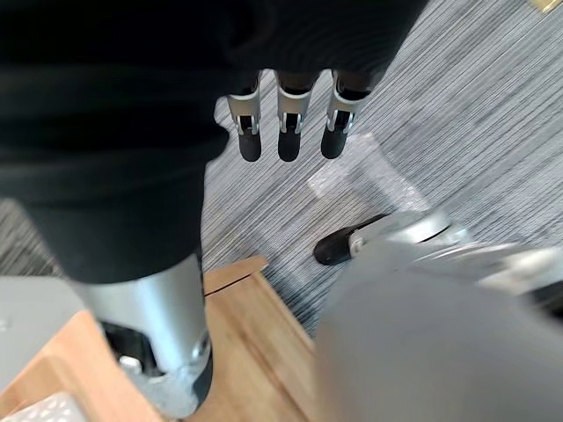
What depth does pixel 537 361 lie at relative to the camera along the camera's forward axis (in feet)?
0.357

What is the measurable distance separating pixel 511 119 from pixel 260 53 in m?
0.732

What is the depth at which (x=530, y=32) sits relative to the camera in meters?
0.544

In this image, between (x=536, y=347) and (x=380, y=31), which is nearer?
(x=380, y=31)

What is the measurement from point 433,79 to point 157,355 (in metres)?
0.728

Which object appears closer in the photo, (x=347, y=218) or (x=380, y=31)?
(x=380, y=31)

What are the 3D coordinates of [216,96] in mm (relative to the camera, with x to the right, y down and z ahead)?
(-14, -30, 63)

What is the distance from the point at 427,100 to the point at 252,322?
1.973 ft

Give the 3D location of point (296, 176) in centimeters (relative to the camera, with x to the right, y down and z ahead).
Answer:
(5.4, -11.4, 66.8)

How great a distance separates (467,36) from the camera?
0.572 meters

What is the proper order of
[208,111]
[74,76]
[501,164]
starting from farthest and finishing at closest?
1. [501,164]
2. [208,111]
3. [74,76]

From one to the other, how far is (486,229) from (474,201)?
64 millimetres

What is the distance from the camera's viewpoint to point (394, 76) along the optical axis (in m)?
0.607

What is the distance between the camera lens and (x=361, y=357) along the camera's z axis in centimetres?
16.9

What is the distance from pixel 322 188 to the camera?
25.68 inches

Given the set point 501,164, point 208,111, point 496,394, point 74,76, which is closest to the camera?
point 74,76

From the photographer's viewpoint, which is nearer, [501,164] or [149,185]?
[149,185]

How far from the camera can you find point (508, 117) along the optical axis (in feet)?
1.836

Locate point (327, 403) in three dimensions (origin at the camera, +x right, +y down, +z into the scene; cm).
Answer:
(3.5, 11.9, 17.3)

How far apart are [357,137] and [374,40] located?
606 millimetres

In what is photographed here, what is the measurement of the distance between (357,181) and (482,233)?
0.942 ft

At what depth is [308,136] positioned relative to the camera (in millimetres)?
655

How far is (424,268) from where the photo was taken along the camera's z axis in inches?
7.86
